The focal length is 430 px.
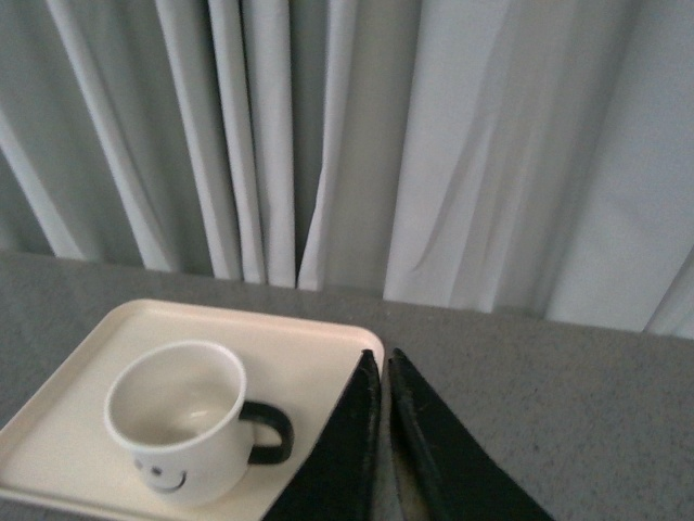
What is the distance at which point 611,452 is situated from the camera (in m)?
0.360

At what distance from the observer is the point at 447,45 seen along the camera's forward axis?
33.3cm

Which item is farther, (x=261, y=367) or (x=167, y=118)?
(x=167, y=118)

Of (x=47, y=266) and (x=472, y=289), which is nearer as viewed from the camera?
(x=472, y=289)

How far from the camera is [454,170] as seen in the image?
389 mm

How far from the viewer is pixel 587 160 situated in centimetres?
39.9

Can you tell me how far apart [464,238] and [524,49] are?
0.581ft

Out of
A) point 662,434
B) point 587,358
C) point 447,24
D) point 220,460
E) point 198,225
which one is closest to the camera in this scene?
point 220,460

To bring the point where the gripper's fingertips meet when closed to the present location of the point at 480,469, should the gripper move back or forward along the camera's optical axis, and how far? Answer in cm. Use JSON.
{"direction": "back", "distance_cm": 3.6}

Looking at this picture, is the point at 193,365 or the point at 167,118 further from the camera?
the point at 167,118

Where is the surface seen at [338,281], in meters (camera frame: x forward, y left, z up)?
(0.537, 0.011, -0.020)

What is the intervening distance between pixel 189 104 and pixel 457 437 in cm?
42.6

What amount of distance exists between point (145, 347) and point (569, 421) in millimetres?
422

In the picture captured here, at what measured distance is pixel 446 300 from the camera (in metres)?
0.505

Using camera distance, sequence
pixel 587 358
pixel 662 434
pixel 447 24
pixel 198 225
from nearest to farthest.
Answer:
pixel 447 24 < pixel 662 434 < pixel 587 358 < pixel 198 225

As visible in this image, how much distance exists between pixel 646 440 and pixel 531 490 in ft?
0.406

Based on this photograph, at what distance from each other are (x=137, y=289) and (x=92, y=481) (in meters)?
0.258

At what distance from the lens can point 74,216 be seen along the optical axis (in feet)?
1.811

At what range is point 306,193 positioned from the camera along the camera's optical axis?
47.1cm

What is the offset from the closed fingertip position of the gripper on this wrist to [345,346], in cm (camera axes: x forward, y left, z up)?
(35.8, 1.0, -6.3)

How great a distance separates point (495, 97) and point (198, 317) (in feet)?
1.237

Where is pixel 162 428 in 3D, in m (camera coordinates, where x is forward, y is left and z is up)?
(0.361, 0.156, -0.137)

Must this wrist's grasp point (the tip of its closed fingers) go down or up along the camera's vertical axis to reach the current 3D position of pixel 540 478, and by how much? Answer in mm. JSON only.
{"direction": "down", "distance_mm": 147}

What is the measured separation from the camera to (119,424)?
28.7 centimetres

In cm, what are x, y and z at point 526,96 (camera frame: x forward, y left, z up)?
(35.4, -14.8, 14.0)

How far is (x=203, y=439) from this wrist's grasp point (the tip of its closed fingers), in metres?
0.218

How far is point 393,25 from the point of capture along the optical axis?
36.6 cm
